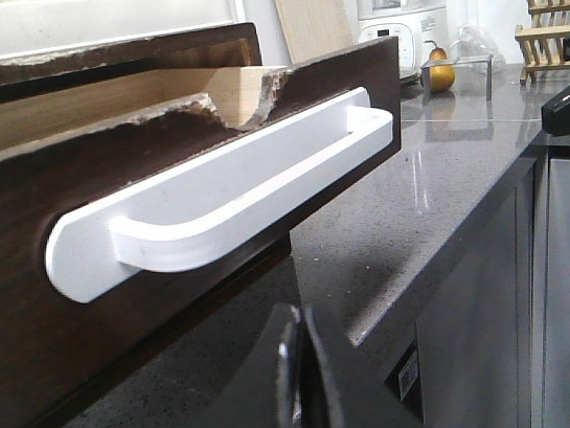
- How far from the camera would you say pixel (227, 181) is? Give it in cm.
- 20.4 cm.
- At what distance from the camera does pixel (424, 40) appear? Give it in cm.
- 120.1 cm.
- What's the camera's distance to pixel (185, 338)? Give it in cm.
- 38.4 cm.
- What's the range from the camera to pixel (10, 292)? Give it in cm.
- 14.7 cm.
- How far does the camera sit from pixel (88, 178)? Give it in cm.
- 16.1 cm.
